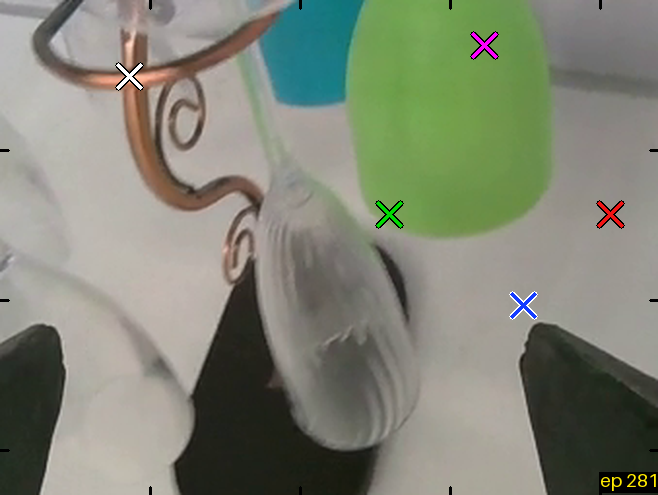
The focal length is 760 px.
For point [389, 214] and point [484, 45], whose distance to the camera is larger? point [389, 214]
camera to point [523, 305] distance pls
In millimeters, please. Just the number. 493
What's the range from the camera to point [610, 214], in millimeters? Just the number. 526
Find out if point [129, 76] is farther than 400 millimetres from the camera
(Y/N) N
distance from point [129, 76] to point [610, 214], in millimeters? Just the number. 445
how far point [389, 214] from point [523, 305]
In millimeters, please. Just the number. 210
